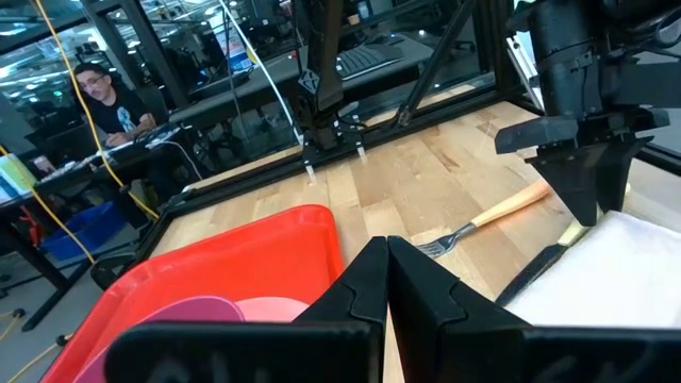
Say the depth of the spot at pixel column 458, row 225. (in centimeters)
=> 40.3 centimeters.
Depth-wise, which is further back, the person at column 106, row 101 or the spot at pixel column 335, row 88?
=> The person at column 106, row 101.
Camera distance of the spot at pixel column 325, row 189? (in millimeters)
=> 598 millimeters.
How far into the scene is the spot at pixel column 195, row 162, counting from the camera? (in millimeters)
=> 2024 millimeters.
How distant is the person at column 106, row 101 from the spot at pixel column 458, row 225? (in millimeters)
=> 2731 millimeters.
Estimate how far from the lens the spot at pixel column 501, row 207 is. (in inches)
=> 15.4 inches.
